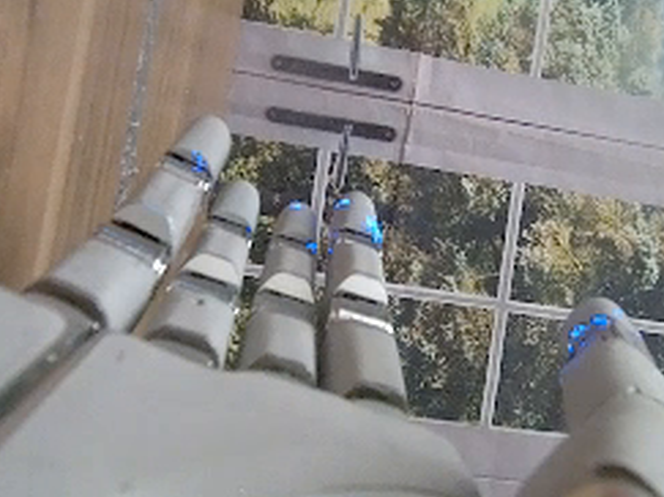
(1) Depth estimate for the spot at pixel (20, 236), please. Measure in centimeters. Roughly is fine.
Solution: Somewhere near 24 centimeters.
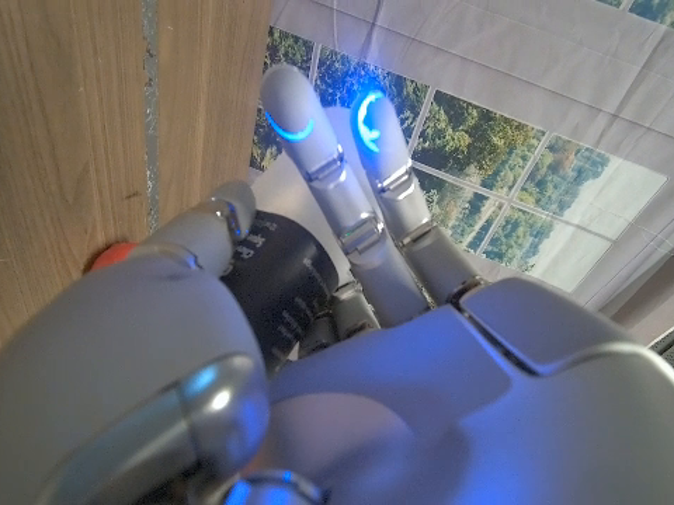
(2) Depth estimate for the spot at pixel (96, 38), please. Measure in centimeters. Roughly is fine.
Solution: Somewhere near 26 centimeters.
